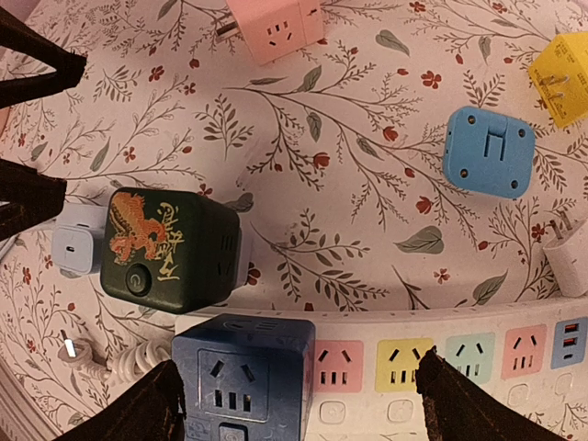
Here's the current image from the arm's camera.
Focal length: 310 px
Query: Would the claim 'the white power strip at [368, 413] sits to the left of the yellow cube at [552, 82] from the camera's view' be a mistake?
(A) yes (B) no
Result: (B) no
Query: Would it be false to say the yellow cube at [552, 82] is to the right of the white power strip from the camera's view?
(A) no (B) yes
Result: (A) no
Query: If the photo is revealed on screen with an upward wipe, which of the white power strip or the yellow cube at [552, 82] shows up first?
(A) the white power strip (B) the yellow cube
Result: (A) the white power strip
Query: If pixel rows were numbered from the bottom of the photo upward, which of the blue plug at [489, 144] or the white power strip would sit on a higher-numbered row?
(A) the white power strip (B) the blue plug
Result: (B) the blue plug
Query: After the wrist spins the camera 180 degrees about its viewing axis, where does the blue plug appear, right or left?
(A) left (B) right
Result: (A) left
